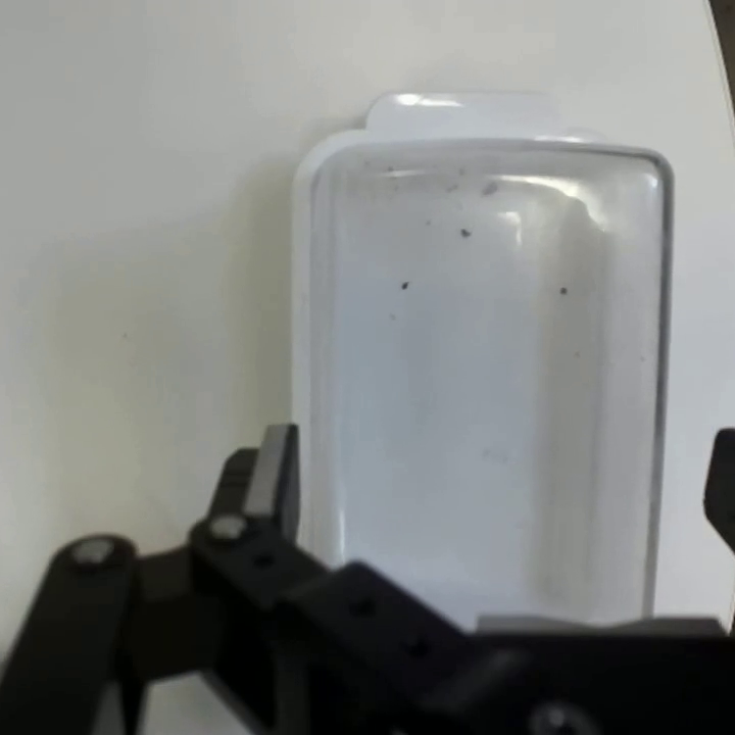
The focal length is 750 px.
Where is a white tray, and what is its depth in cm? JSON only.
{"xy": [479, 228], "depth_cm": 23.6}
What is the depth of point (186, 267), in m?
0.252
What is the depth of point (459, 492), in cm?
24.9
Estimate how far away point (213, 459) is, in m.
0.260
